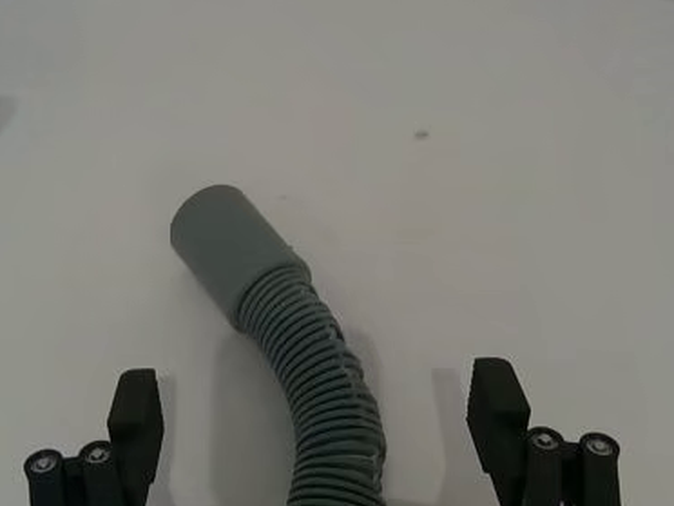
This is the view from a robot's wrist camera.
the spot at pixel [77, 175] distance to camera = 24.9 centimeters
camera-nearest of the spot at pixel [42, 361] and the spot at pixel [352, 165] = the spot at pixel [42, 361]
sensor-to-spot at pixel [20, 278] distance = 22.0 centimeters
the spot at pixel [392, 122] camera distance = 27.2 centimeters
the spot at pixel [8, 407] depth (from camera) = 19.3 centimeters
the spot at pixel [645, 354] distance to camera = 21.9 centimeters
